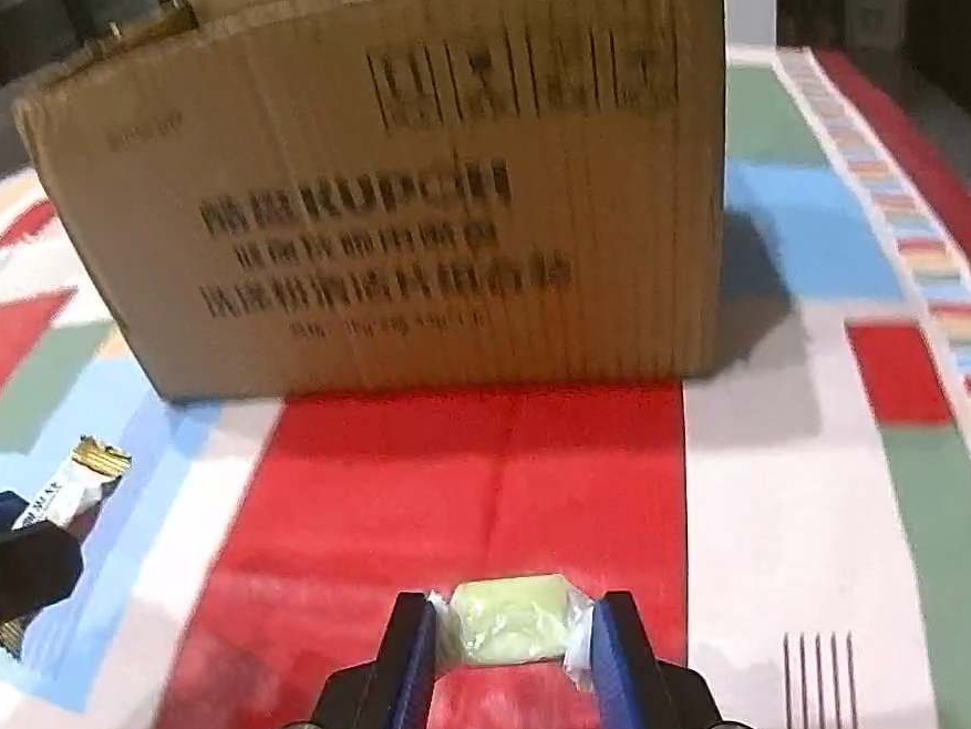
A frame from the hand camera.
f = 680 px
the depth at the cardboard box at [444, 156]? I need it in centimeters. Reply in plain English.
It's about 18.2 cm away.
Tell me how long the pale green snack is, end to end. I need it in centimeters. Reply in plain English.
Probably 2.3 cm.
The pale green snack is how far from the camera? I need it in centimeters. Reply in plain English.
About 11.9 cm.
